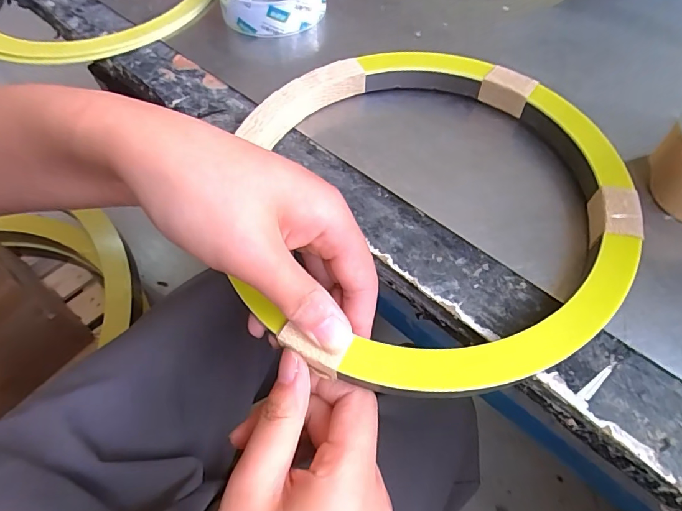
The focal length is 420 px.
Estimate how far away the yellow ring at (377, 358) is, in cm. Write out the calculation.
Edge pixels: (228, 278), (634, 278)
Real span ≈ 23.0 cm
Span in pixels = 634 - 228 = 406 px
Depth = focal length · real span / span in pixels = 420 · 23.0 / 406 = 23.8 cm
